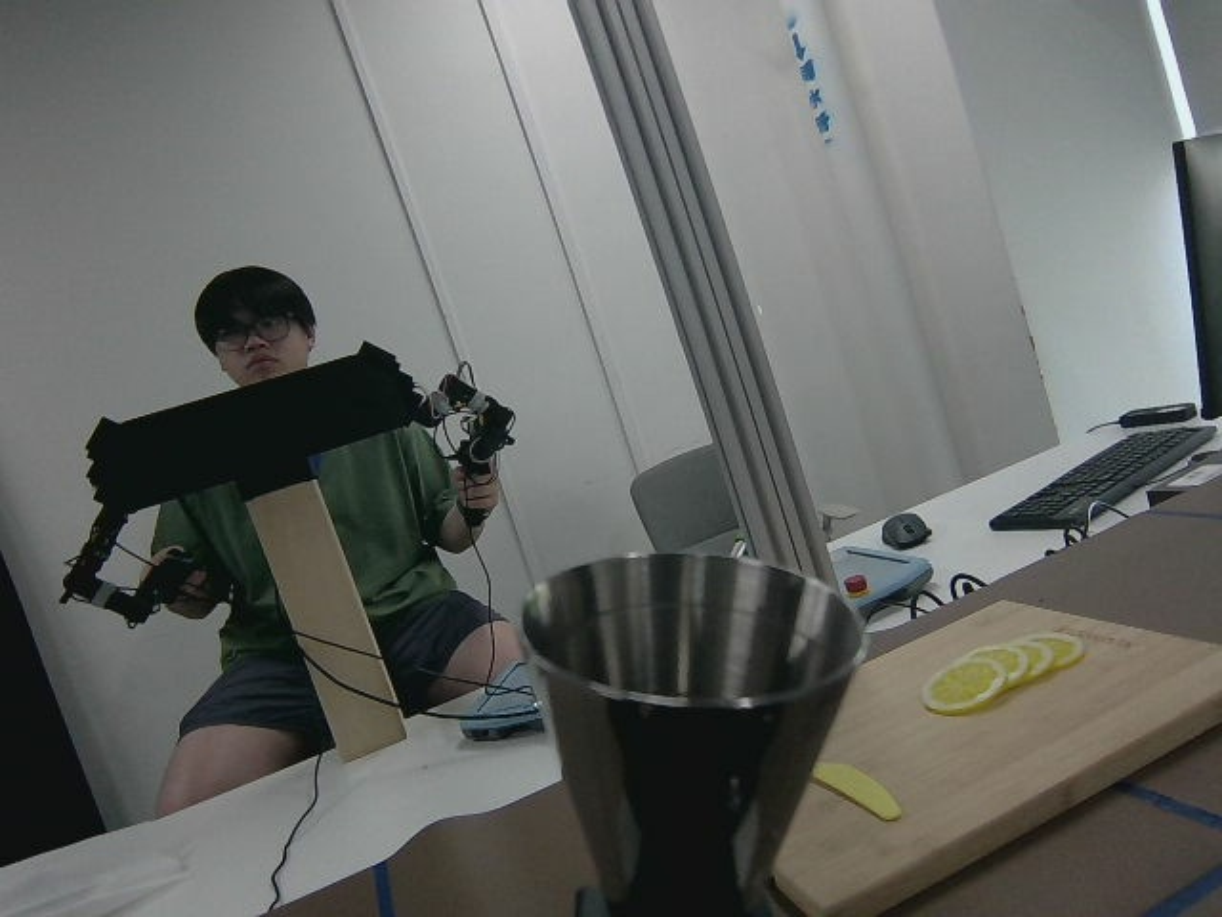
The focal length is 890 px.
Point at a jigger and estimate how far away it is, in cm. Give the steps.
Position in the image: (690, 778)
Edges: (554, 735), (825, 735)
Span in the image = 825 - 554 = 271 px
Real span: about 5.0 cm
Distance = focal length * real span / span in the image = 890 * 5.0 / 271 = 16.4 cm
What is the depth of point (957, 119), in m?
2.397
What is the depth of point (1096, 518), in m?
1.219
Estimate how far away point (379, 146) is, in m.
2.558
